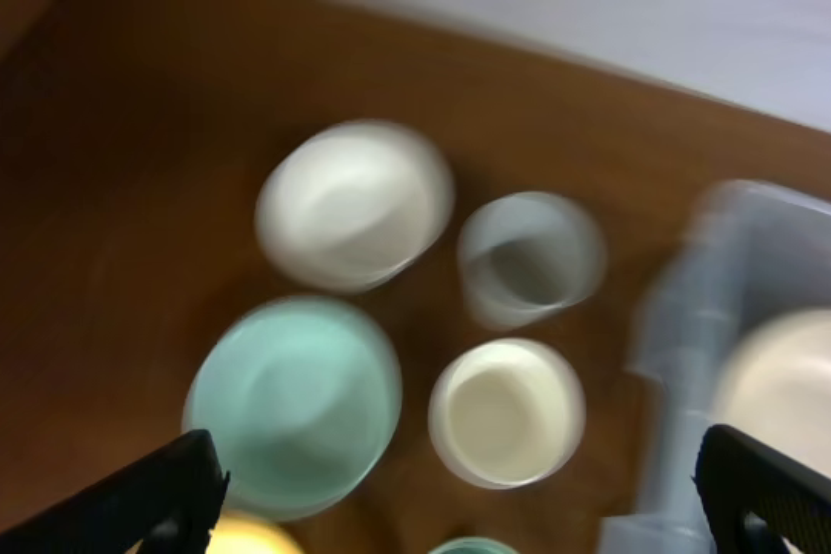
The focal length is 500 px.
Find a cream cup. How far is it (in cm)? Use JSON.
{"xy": [507, 411], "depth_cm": 30.5}
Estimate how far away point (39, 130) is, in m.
0.414
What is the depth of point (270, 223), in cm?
34.1
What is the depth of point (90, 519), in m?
0.063
